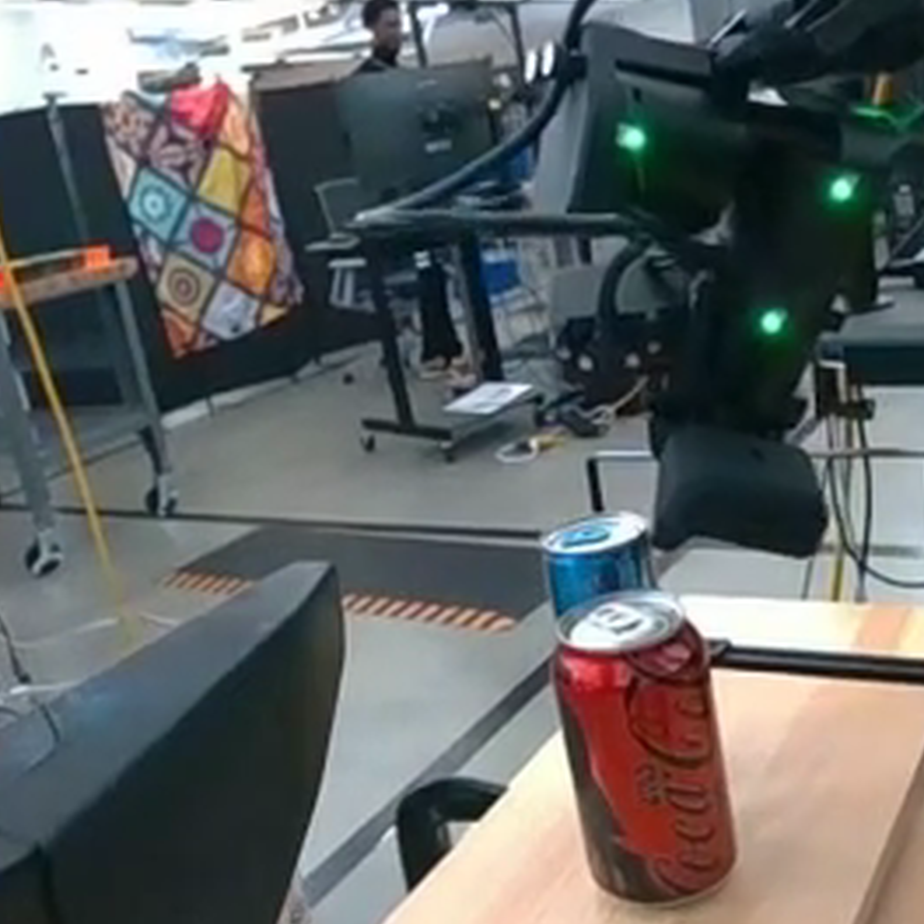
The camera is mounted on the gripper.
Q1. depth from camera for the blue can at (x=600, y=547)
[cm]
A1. ~53.6 cm

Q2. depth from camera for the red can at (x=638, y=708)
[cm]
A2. ~45.3 cm

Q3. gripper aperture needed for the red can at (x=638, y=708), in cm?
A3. ~6.4 cm

